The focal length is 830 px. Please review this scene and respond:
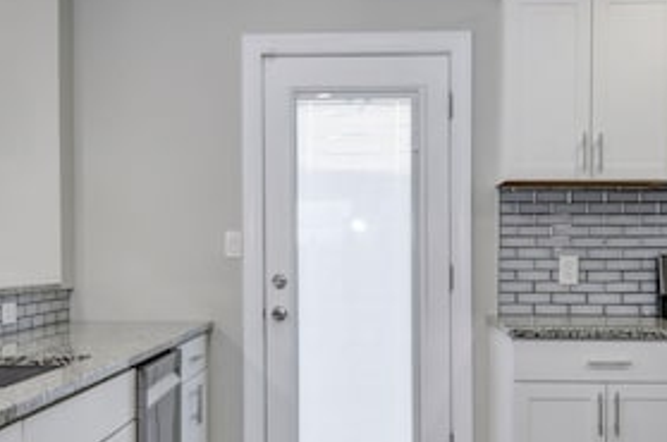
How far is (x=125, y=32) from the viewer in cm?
355

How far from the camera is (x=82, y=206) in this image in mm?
3530

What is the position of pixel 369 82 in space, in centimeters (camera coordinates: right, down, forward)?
(15, -57, 348)

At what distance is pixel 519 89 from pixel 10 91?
2.04 m

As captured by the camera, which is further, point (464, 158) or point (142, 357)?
point (464, 158)

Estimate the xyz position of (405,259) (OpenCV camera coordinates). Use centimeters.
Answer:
(30, 16, 349)

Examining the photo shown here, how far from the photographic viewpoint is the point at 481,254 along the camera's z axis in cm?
347

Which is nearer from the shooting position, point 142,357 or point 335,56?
point 142,357

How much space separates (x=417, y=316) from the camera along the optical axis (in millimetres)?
3459

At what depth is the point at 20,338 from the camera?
9.36 ft

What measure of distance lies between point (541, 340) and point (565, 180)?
656mm

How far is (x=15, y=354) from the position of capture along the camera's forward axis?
7.74 ft

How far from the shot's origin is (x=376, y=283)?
3.49 meters

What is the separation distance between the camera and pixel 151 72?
3542 mm

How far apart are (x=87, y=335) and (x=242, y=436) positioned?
874mm

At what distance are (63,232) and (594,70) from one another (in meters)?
2.21

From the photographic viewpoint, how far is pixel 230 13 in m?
3.54

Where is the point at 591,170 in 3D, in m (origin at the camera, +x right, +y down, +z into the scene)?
(0.99, -0.19, 3.20)

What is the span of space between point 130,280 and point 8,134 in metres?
0.77

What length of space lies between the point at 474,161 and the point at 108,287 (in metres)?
1.62
